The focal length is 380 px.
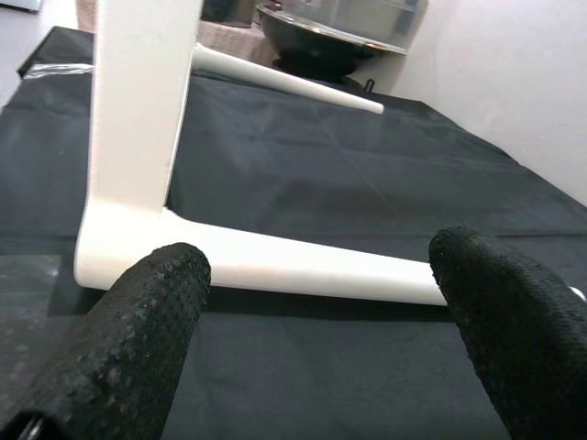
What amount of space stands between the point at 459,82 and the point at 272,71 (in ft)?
1.567

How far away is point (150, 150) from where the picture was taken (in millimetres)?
192

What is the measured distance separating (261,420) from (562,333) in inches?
6.17

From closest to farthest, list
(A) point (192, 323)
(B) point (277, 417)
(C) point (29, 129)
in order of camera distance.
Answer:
(A) point (192, 323) → (B) point (277, 417) → (C) point (29, 129)

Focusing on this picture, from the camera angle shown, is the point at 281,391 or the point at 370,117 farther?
the point at 370,117

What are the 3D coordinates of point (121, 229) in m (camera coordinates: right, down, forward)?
(-0.096, 0.005, 0.203)

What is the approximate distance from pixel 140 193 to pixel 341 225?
20.0 centimetres

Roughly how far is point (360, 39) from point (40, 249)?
87.6cm

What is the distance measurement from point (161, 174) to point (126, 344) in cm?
15.6

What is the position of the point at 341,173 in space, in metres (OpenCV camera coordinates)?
(0.054, -0.056, 0.461)

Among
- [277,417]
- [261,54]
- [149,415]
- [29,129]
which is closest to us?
[149,415]

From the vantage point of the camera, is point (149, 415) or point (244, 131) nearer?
point (149, 415)

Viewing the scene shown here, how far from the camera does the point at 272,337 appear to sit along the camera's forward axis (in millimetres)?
224

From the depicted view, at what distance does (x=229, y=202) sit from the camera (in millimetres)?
337

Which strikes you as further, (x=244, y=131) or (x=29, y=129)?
(x=244, y=131)

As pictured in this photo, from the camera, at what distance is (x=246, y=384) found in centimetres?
19.5

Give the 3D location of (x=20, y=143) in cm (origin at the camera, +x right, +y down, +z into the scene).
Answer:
(-23.7, -6.5, 31.9)

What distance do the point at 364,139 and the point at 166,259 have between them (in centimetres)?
54.5

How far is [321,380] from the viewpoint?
20.9 centimetres

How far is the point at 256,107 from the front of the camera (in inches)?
22.45

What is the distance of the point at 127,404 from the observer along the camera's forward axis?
0.059 metres

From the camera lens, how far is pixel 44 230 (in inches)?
9.69

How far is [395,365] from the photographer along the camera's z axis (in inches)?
9.17
